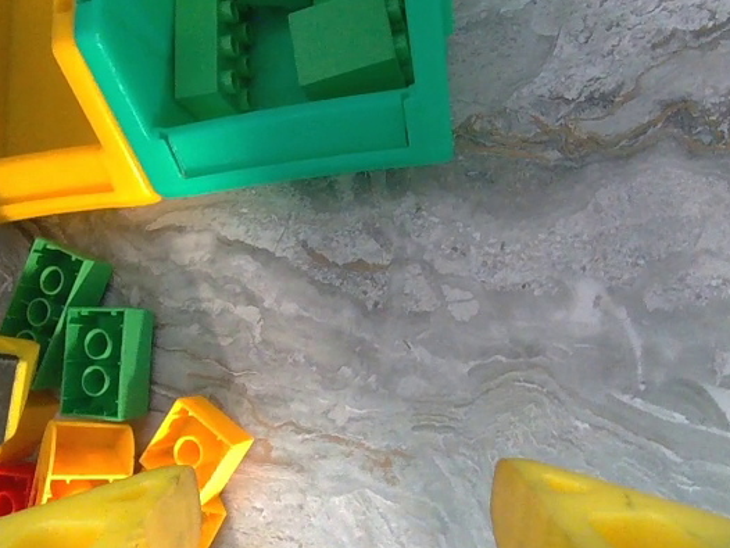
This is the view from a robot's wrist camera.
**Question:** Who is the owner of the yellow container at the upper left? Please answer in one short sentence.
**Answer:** The photo does not show who owns it, so I cannot tell.

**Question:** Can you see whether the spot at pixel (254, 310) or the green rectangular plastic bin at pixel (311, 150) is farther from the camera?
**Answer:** The spot at pixel (254, 310).

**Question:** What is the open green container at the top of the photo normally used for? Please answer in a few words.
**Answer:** Holding and sorting small items

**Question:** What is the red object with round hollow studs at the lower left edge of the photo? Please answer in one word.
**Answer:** Brick

